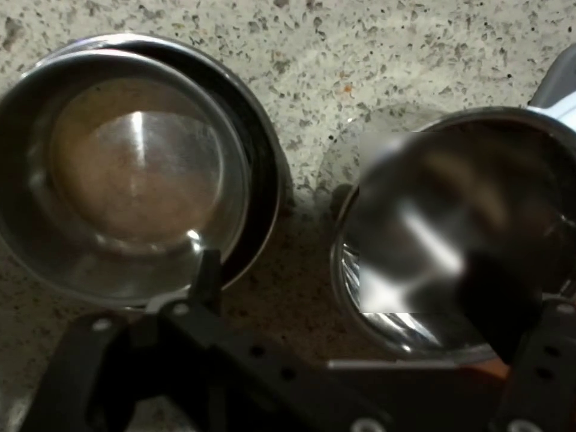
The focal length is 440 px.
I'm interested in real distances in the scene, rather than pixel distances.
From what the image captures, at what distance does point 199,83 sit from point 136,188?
67 mm

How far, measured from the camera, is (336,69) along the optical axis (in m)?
0.21

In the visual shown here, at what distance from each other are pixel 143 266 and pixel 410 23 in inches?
6.90

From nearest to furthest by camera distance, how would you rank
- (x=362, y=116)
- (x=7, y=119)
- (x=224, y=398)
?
(x=224, y=398)
(x=7, y=119)
(x=362, y=116)

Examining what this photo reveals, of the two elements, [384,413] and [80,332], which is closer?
[384,413]

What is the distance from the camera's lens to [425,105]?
226mm

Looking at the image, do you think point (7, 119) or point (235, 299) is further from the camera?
point (235, 299)

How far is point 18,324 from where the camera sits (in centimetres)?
24.1

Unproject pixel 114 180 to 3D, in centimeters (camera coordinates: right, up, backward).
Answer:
(-8.7, 1.8, -21.6)

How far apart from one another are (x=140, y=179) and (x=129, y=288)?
0.06 m

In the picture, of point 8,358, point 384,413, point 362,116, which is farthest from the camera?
point 8,358

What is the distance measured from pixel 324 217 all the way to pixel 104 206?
0.12 metres

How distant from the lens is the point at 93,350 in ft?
0.31

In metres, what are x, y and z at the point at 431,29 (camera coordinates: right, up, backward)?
(0.068, 0.088, -0.214)

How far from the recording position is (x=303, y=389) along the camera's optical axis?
0.08 m

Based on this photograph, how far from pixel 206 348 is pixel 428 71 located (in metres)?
0.18

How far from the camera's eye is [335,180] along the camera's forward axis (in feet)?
0.77

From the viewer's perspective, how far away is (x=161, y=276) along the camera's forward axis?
0.21 m

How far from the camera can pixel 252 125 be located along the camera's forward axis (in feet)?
0.62

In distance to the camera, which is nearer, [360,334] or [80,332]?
[80,332]

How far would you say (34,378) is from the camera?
0.26 metres

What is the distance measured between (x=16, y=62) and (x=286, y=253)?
0.16 meters

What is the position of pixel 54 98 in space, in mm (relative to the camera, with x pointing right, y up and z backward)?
(-103, 52, -187)
